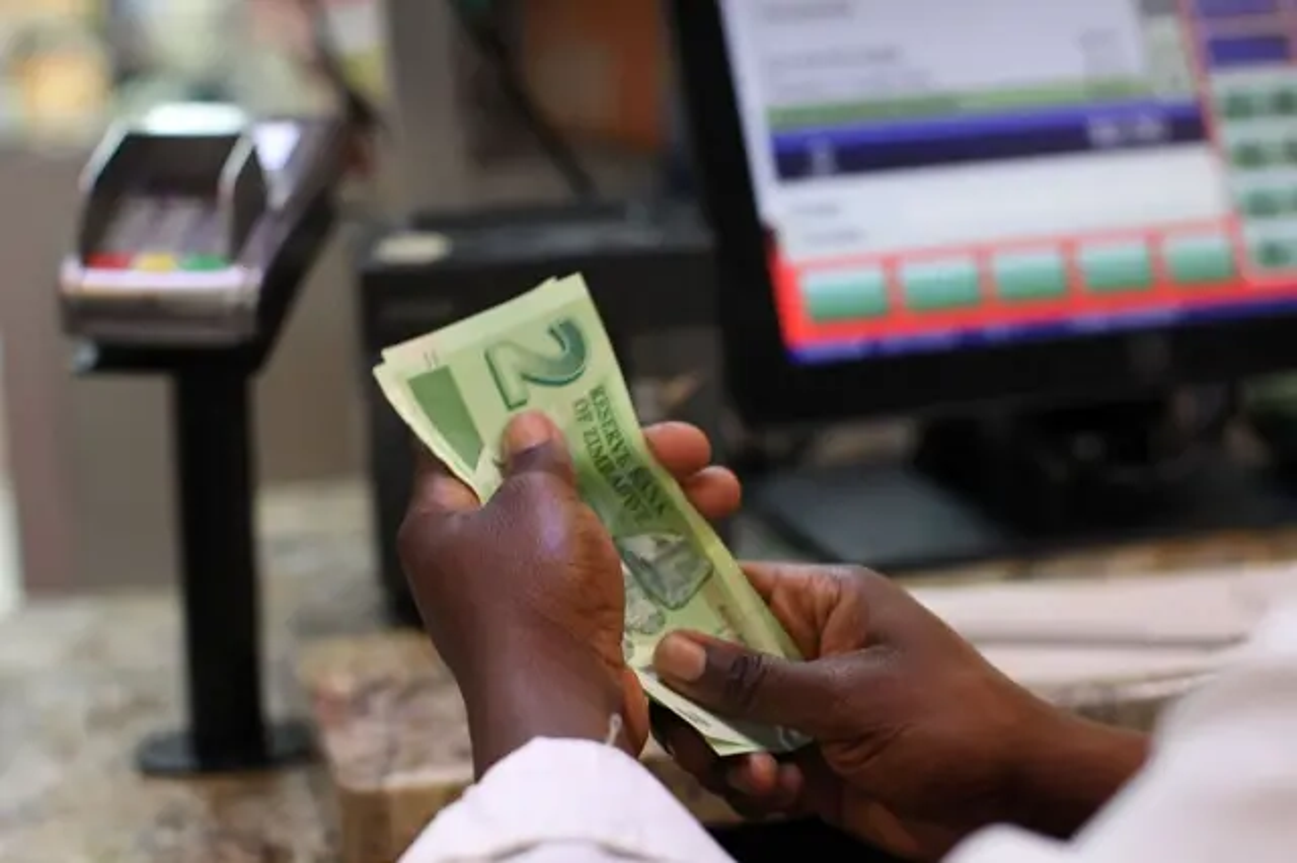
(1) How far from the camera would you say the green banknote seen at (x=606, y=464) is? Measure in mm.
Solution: Around 774mm
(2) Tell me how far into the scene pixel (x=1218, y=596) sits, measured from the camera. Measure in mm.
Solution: Around 906mm
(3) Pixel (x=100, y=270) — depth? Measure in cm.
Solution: Around 85.1cm
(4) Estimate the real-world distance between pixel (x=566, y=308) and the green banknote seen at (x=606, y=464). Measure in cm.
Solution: Around 4.6cm
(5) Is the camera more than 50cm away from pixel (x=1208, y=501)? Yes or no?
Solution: Yes
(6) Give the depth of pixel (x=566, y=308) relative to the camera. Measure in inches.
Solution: Around 30.9in
